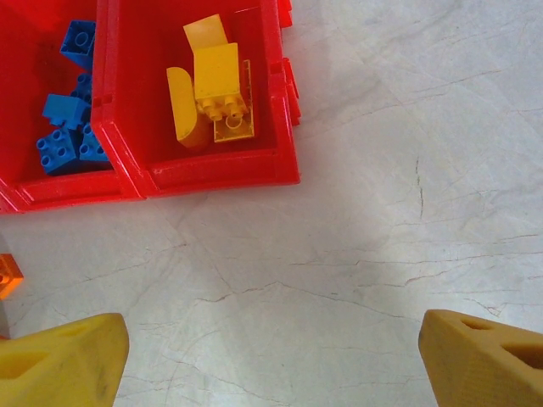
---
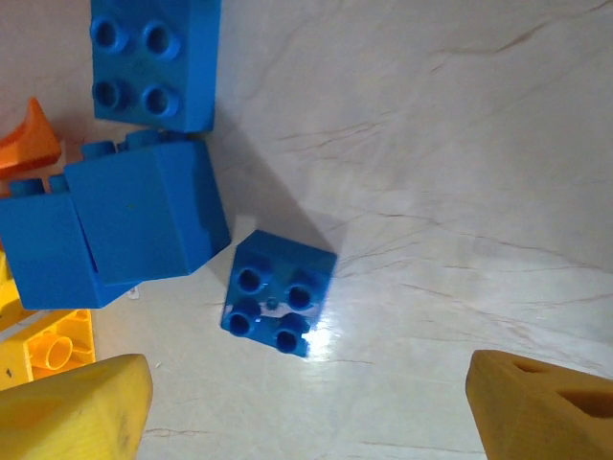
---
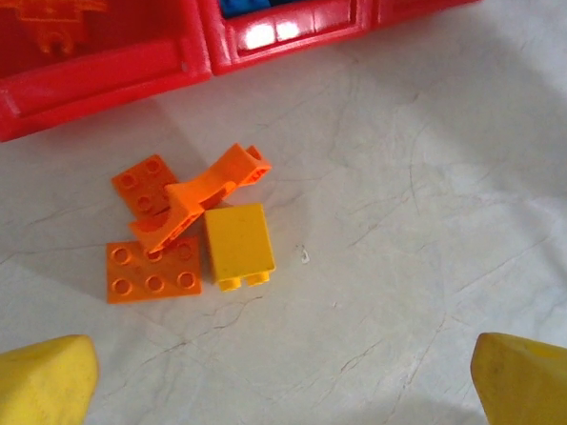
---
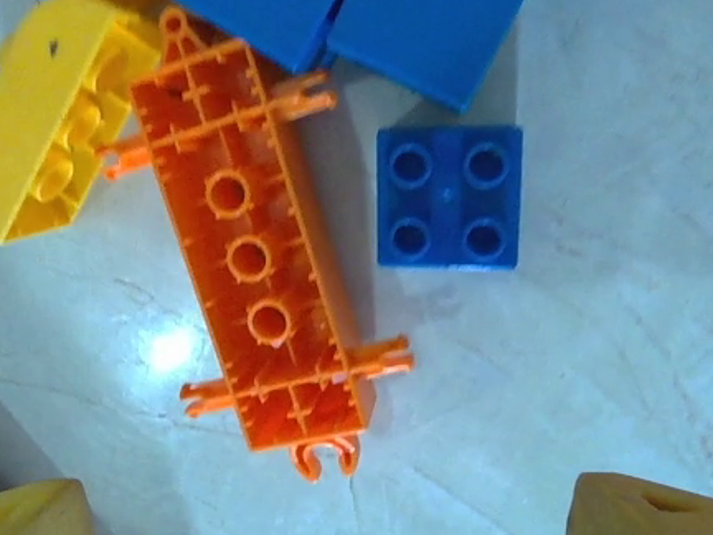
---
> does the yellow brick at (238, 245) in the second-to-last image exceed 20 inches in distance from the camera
nope
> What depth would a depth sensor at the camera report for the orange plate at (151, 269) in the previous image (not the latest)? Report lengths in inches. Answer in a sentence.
The camera is 7.7 inches from the orange plate at (151, 269) in the previous image (not the latest).
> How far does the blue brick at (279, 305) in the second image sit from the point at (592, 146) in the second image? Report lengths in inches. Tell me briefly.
Approximately 4.1 inches.
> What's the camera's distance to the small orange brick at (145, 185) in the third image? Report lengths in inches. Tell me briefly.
About 8.5 inches.
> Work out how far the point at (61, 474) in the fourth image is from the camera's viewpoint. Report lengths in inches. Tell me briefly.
Estimated at 7.9 inches.
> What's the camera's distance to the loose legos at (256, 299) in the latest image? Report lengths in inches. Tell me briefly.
6.1 inches.
